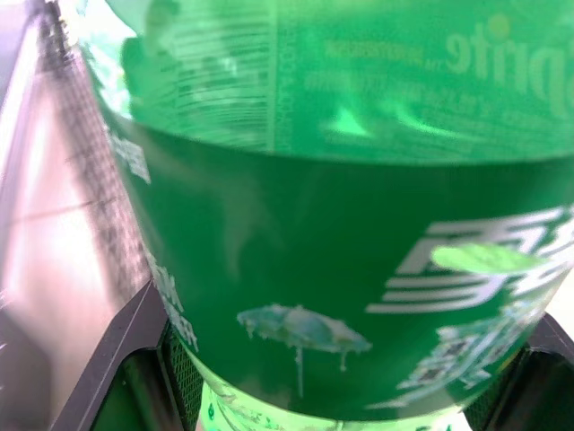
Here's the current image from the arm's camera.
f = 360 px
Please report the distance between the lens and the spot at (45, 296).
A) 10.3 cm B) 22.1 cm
B) 22.1 cm

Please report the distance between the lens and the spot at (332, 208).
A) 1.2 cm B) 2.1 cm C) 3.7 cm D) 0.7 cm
C) 3.7 cm

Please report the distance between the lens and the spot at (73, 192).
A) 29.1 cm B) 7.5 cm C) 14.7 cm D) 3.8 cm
A) 29.1 cm

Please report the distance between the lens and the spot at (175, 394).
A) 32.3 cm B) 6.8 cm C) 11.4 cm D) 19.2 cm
B) 6.8 cm

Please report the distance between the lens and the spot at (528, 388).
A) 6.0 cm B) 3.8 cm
A) 6.0 cm

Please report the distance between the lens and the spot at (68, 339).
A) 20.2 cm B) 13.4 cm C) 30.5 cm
A) 20.2 cm

